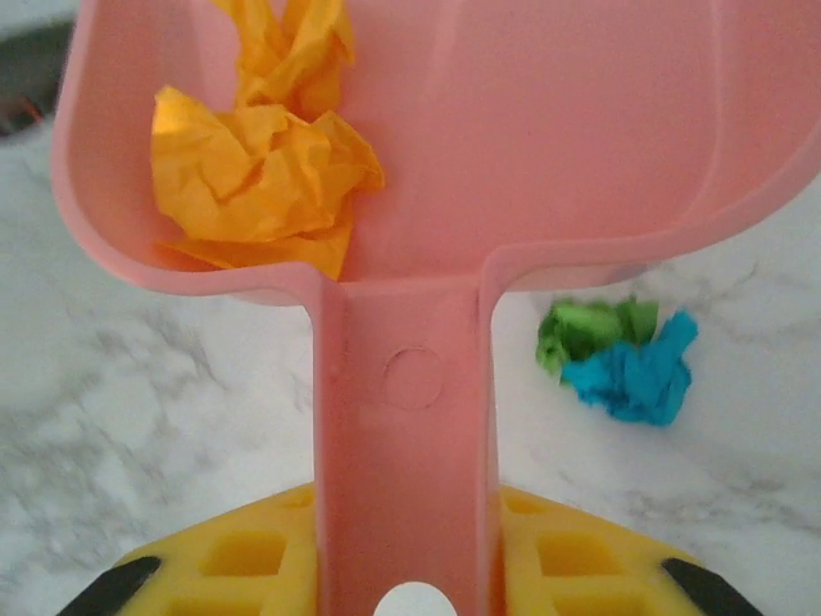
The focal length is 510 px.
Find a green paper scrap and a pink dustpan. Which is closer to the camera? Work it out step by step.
Green paper scrap: at (577, 330), depth: about 26.1 cm
Pink dustpan: at (566, 141), depth: about 10.3 cm
Comparison: 10.3 < 26.1
Closer: pink dustpan
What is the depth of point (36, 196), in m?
0.40
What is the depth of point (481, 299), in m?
0.07
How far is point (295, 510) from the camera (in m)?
0.07
